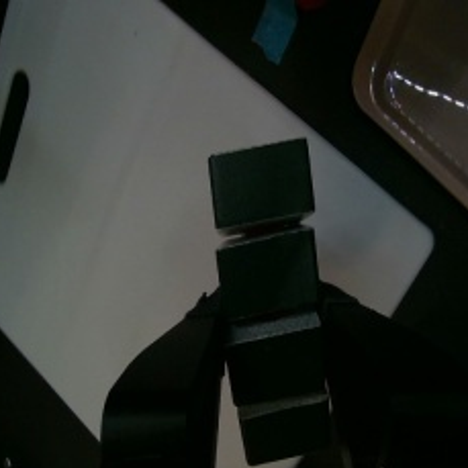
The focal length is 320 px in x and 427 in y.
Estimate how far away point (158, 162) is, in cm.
26.4
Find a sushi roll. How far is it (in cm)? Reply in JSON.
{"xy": [262, 189], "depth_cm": 10.6}
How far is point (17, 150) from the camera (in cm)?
30.8
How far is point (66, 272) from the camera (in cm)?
30.3
